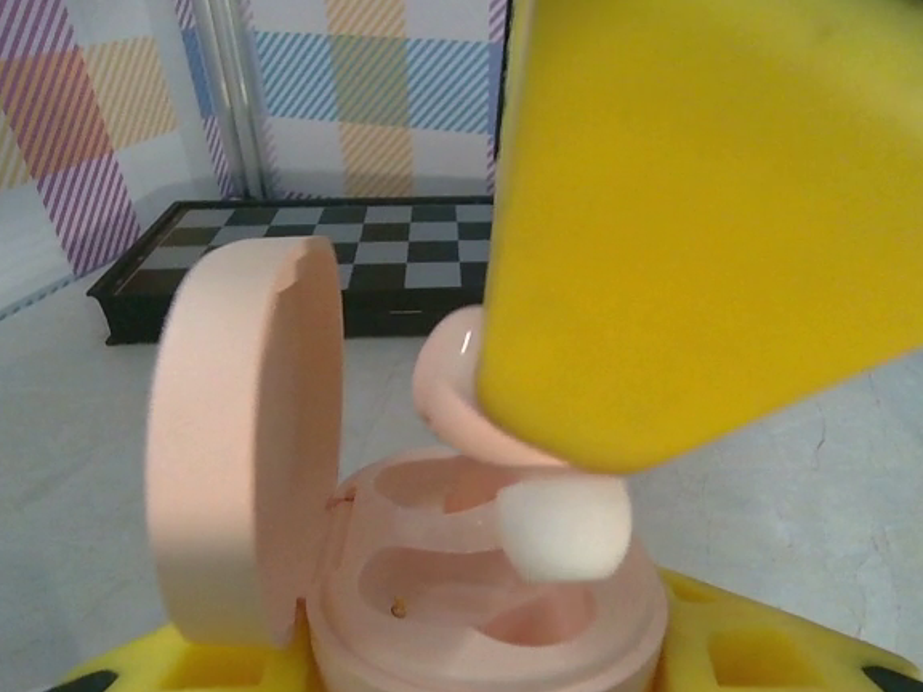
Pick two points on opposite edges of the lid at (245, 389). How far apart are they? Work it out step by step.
True size ≈ 3.7 cm
Edges: (233, 642), (253, 241)
Size in pixels = √((253 - 233)² + (642 - 241)²) = 401 px
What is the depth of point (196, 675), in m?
0.064
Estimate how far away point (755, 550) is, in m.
0.306
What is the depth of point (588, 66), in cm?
2.8
